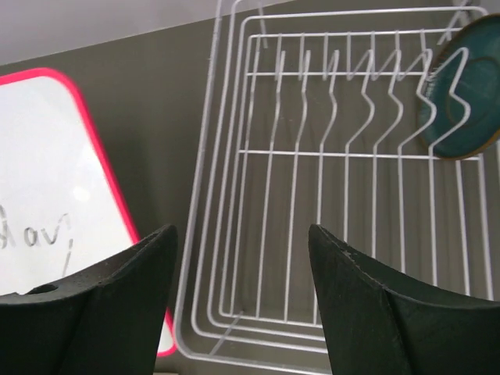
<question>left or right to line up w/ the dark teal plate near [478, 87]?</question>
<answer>Right.</answer>
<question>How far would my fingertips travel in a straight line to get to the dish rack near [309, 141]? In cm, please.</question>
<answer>26.2 cm.</answer>
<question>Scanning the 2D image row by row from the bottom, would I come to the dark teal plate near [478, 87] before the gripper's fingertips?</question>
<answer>No.</answer>
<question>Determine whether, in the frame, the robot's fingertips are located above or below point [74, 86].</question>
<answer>Below.</answer>
